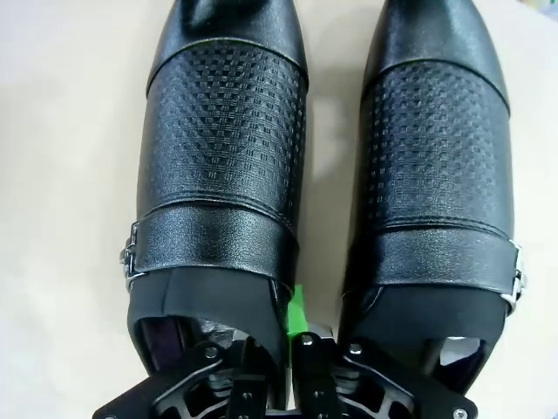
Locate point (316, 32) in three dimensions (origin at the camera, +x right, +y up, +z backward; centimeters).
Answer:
(2.2, 10.5, -16.0)

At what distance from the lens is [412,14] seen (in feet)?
0.399

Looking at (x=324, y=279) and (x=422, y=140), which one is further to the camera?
(x=324, y=279)

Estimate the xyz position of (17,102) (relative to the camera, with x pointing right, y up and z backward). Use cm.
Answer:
(-20.1, 8.8, -17.4)

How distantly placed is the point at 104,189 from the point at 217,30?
5.08 inches

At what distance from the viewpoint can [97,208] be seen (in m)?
0.192

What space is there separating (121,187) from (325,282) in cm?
14.5

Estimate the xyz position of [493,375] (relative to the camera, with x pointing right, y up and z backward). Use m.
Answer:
(0.201, -0.149, -0.219)

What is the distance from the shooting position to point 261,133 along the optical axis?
120 mm

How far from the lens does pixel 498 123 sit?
0.117 metres

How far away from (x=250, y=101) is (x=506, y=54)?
0.592 ft

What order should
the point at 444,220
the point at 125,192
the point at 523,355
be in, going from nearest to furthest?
the point at 444,220
the point at 125,192
the point at 523,355

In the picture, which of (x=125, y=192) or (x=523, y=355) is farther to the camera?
(x=523, y=355)

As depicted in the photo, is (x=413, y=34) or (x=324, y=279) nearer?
(x=413, y=34)

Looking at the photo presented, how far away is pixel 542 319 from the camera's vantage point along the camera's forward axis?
8.01 inches

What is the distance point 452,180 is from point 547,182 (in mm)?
145

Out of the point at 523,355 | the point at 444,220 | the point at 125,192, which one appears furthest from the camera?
the point at 523,355

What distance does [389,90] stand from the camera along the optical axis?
127 millimetres

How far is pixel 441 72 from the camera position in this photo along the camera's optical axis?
11.7 centimetres

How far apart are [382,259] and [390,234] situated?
1.0 centimetres

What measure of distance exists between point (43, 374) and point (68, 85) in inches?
11.49

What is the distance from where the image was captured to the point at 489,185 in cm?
11.2

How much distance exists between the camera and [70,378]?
0.786 feet
